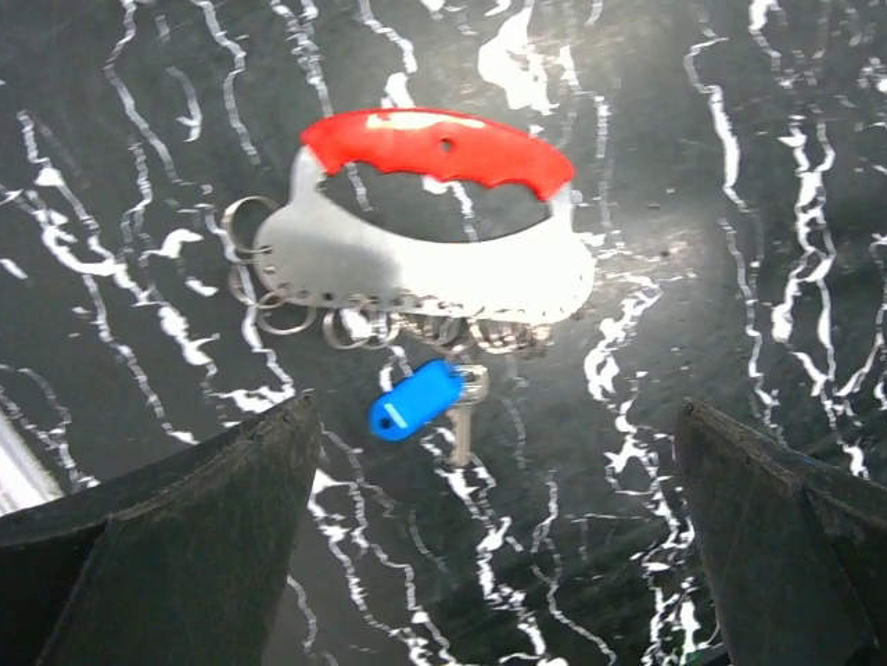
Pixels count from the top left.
From the fingertips, the distance to the tiny blue-headed key comes to 5in.
The remaining forward travel before the fingers are even with the red grip is 6in.
With respect to the fingers, the red grip is located on the left.
